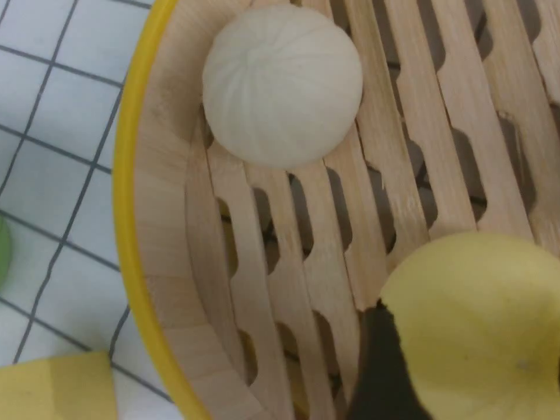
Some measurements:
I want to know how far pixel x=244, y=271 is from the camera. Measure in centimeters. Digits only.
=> 19
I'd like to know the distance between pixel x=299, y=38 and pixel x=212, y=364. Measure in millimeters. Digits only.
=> 104
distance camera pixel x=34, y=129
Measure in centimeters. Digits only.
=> 28
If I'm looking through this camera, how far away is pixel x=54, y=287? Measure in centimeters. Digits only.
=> 26
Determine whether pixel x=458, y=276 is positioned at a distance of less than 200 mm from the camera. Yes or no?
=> Yes
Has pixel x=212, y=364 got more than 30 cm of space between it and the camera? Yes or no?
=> No
